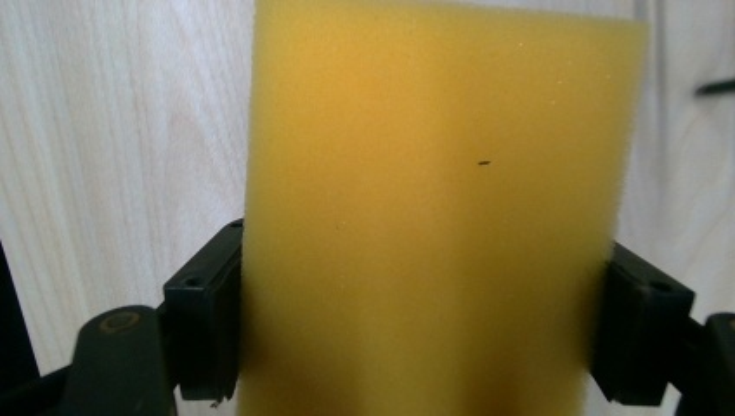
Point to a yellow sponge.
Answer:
(437, 215)

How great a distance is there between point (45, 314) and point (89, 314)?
15mm

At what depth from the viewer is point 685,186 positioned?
13.5cm

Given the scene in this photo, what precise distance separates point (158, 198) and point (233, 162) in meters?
0.029

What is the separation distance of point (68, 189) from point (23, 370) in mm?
70

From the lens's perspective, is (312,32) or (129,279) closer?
(312,32)

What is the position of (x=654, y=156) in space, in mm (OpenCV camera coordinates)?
(103, -18, 133)

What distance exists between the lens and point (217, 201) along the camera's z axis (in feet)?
0.430

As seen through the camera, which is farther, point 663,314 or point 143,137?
point 143,137

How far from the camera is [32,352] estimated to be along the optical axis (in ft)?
0.449

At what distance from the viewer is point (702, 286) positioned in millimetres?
140

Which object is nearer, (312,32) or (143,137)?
(312,32)

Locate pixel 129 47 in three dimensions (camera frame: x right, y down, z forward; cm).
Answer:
(-7.8, -5.3, 12.3)

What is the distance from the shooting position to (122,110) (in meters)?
0.126

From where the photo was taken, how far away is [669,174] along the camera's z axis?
13.4 centimetres

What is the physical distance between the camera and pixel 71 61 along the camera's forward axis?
0.123 meters

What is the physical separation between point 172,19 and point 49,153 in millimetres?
62

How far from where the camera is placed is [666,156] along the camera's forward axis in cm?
13.4
